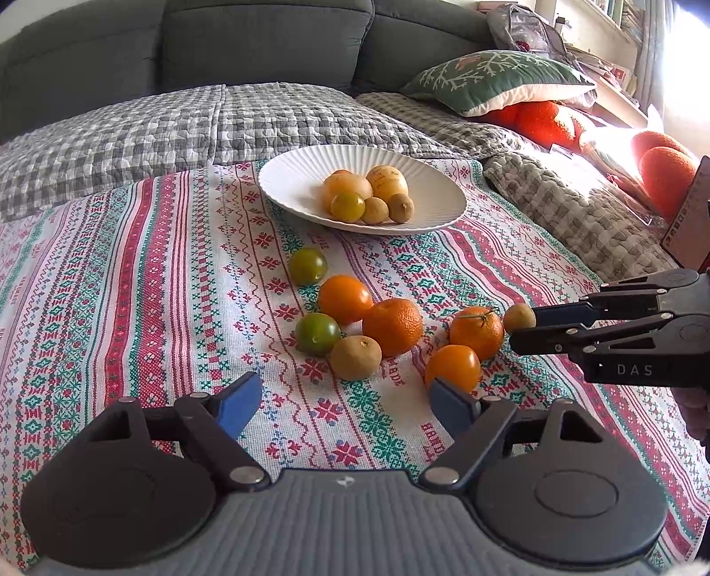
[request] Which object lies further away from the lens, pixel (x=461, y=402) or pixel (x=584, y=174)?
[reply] Pixel (x=584, y=174) is more distant.
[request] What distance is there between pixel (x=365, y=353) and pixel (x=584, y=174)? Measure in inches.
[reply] ~20.7 inches
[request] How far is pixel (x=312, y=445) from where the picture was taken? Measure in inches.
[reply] Roughly 6.3 inches from the viewpoint.
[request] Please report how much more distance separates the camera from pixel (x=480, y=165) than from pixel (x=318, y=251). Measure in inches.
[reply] Depth difference is 7.8 inches.
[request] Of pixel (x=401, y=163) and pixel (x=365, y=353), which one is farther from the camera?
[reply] Pixel (x=401, y=163) is the farther one.
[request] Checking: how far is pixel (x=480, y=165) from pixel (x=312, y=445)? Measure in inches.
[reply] Roughly 18.2 inches.
